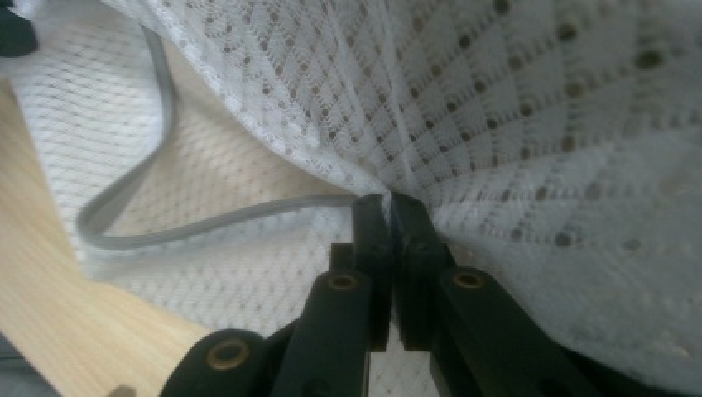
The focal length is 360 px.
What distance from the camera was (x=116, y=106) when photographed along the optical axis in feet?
0.58

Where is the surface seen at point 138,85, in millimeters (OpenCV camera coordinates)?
(-105, -56, 177)

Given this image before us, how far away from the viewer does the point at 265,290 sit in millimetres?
144

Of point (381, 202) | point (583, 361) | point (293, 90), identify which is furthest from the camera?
point (293, 90)

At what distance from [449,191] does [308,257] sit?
0.215 ft

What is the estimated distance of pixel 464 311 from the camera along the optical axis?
2.37 inches

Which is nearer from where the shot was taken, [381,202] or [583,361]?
[583,361]

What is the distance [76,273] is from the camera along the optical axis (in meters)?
0.18

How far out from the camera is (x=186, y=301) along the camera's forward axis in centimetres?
15.7

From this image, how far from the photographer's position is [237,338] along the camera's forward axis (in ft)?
0.19

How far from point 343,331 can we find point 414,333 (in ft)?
0.09

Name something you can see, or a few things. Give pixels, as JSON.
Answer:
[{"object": "zipper band", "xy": [148, 240]}, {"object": "bag", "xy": [530, 124]}]

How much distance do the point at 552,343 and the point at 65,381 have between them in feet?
0.70

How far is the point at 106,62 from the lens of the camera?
0.18m

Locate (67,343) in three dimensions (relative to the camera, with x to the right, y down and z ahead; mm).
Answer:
(-137, 70, 172)

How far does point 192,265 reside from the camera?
0.507ft

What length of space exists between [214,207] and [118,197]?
4.7 centimetres

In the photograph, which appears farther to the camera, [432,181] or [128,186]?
[128,186]
